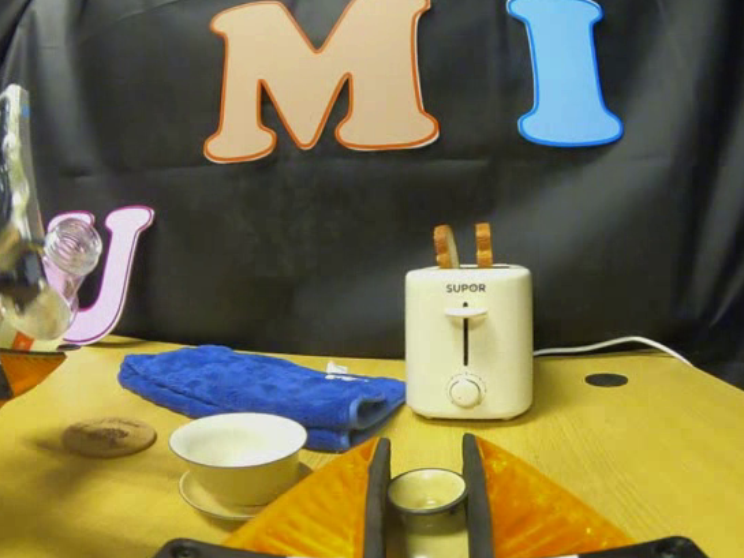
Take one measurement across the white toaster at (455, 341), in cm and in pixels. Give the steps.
Real size ≈ 12.5 cm
Endpoints: (406, 341), (531, 341)
Size in the image = 531 - 406 = 125 px
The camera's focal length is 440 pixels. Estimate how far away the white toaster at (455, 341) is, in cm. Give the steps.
Distance from the camera = focal length * real size / size in the image = 440 * 12.5 / 125 = 44.0 cm
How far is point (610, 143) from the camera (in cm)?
61.8
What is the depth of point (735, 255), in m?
0.554
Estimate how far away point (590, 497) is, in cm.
24.6
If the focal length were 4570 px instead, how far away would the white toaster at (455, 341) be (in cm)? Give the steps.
Distance from the camera = focal length * real size / size in the image = 4570 * 12.5 / 125 = 457.0 cm
